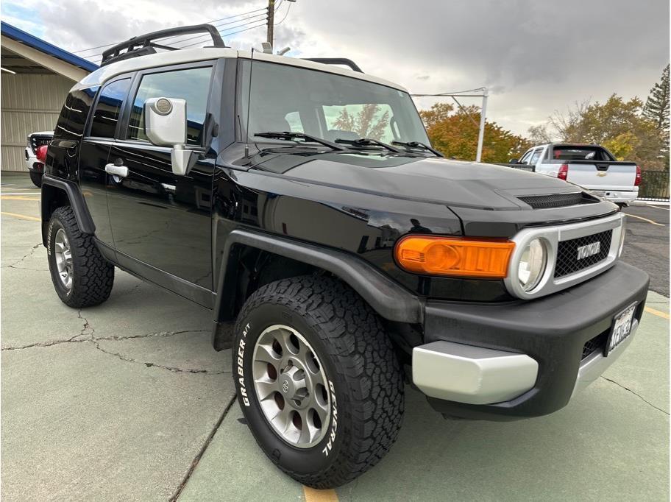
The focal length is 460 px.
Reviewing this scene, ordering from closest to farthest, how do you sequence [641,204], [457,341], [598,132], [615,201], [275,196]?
1. [457,341]
2. [275,196]
3. [615,201]
4. [641,204]
5. [598,132]

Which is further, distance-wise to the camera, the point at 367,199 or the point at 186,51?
the point at 186,51

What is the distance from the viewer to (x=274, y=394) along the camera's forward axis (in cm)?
219

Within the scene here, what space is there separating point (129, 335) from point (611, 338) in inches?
126

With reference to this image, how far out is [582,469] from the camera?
2189mm

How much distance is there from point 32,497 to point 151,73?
247cm

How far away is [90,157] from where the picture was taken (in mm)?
3469

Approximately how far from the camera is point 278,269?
2.30 m

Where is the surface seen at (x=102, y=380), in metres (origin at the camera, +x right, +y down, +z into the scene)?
(-1.43, 0.80, 2.82)

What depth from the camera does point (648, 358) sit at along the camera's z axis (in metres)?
3.45

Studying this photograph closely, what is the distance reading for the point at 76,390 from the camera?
8.86ft

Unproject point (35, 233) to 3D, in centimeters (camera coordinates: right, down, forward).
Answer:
(-485, -28, 741)

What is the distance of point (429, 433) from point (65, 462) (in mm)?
1763

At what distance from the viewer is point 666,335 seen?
3.92 meters

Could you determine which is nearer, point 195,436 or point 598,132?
point 195,436

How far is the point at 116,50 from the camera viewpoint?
13.8 feet

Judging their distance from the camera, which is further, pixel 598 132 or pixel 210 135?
pixel 598 132

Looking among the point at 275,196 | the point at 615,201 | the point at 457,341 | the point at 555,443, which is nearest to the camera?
the point at 457,341

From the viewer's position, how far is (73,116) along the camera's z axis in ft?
12.9

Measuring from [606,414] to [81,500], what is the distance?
2749mm

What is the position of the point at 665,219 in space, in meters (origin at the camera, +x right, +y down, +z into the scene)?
(8.91, -0.84, 12.38)

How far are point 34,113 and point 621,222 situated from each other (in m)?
23.7

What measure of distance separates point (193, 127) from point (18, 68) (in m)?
22.4
